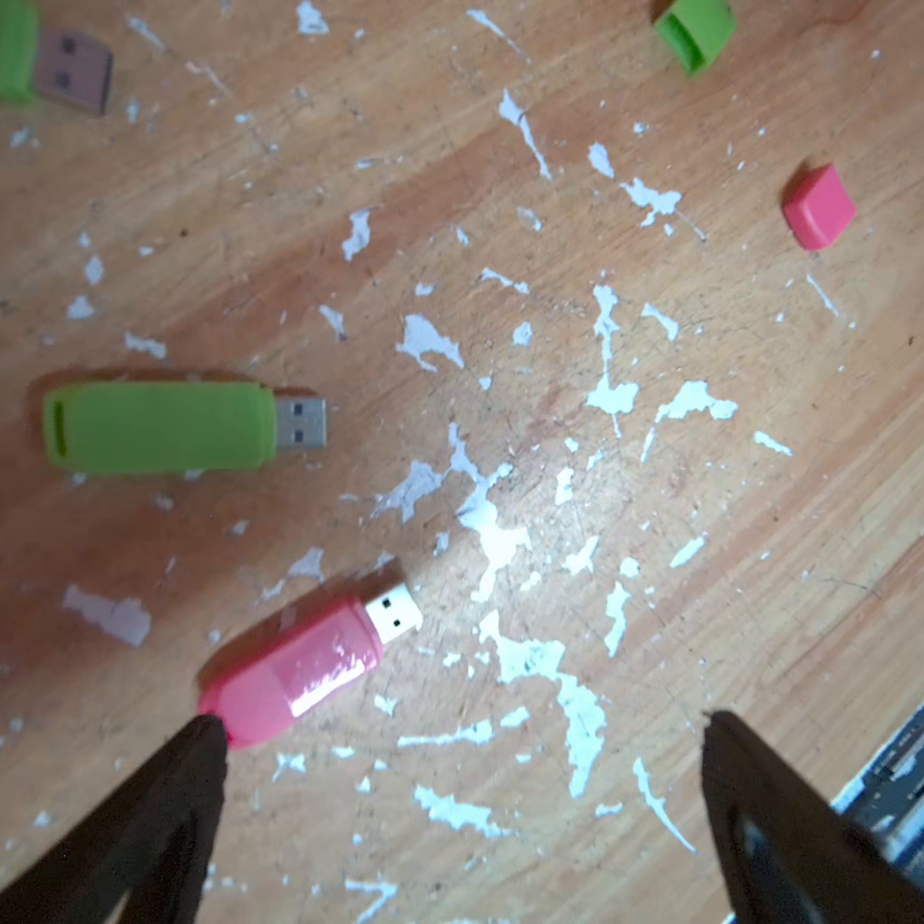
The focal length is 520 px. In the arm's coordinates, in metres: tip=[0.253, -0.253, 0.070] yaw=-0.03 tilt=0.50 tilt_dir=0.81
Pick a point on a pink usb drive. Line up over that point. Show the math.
Pink usb drive: pixel (314, 659)
Going straight down, the gripper lands at: (405, 630)
Gap right in the picture ~ -0.024 m
Gap up in the picture ~ -0.001 m
Picture right, in the arm's axes = (cos(yaw), sin(yaw)) = (cos(-0.03), sin(-0.03)) = (1.000, -0.030)
Picture up, in the arm's axes = (-sin(yaw), cos(yaw)) = (0.030, 1.000)
Move = gap right * picture right + gap up * picture up = -0.024 * (1.000, -0.030) + (-0.001) * (0.030, 1.000) = (-0.024, 0.000) m
Goal = tip + move = (0.253, -0.253) + (-0.024, 0.000) = (0.229, -0.253) m
Length of the move = sqrt((-0.024)**2 + 0.000**2) = 0.024 m
Already lined up (within 0.02 m)? 0.024 >= 0.02, so no
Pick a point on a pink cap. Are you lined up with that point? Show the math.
Pink cap: pixel (818, 209)
Going straight down, the gripper lands at: (405, 630)
Gap right in the picture ~ 0.133 m
Gap up in the picture ~ 0.112 m
Picture right, in the arm's axes = (cos(yaw), sin(yaw)) = (cos(-0.03), sin(-0.03)) = (1.000, -0.030)
Picture up, in the arm's axes = (-sin(yaw), cos(yaw)) = (0.030, 1.000)
Move = gap right * picture right + gap up * picture up = 0.133 * (1.000, -0.030) + 0.112 * (0.030, 1.000) = (0.136, 0.108) m
Goal = tip + move = (0.253, -0.253) + (0.136, 0.108) = (0.389, -0.145) m
Length of the move = sqrt(0.136**2 + 0.108**2) = 0.174 m
Lined up (within 0.02 m)? 0.174 >= 0.02, so no
